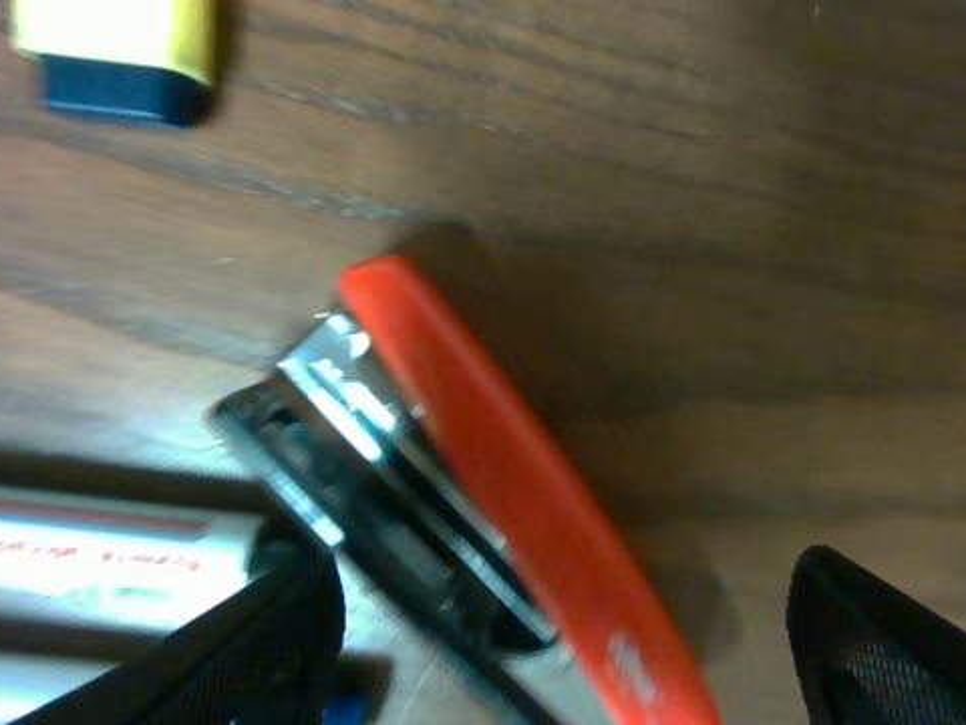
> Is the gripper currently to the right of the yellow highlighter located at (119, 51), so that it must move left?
Yes
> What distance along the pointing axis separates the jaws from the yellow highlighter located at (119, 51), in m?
The yellow highlighter located at (119, 51) is 0.039 meters ahead.
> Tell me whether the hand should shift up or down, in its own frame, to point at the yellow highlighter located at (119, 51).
To aim directly at the yellow highlighter located at (119, 51), the end effector must shift, in its own frame, up.
